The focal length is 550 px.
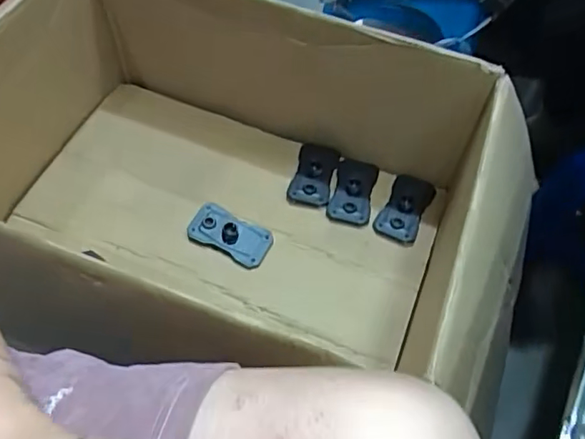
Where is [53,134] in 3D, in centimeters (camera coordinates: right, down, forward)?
(-39.9, -14.3, 92.7)

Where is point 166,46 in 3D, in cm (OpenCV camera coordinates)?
(-19.0, -26.0, 83.2)

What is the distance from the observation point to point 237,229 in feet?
2.459

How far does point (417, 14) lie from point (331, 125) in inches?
13.24

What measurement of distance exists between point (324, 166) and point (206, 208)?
0.183 metres

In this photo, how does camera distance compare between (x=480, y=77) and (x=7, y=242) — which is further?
(x=480, y=77)

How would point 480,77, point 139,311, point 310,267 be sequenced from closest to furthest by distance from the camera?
point 139,311, point 480,77, point 310,267

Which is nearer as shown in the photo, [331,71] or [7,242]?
[7,242]

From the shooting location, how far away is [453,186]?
0.804 meters

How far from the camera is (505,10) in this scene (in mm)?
960

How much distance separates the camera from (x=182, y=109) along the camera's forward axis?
36.00 inches

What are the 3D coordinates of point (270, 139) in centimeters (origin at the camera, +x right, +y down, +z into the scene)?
(-3.4, -12.6, 87.1)

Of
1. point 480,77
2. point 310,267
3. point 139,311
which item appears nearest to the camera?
point 139,311

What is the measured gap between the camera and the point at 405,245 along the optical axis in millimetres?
764

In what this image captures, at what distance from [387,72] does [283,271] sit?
11.43 inches

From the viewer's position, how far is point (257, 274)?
2.420 ft

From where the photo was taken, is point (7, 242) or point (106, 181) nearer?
point (7, 242)

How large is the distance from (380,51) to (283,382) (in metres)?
0.485

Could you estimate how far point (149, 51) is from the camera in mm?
850

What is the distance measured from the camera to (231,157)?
0.846 metres

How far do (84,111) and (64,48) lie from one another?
114 mm

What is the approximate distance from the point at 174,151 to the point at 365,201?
0.982ft

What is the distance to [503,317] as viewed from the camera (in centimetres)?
60.6
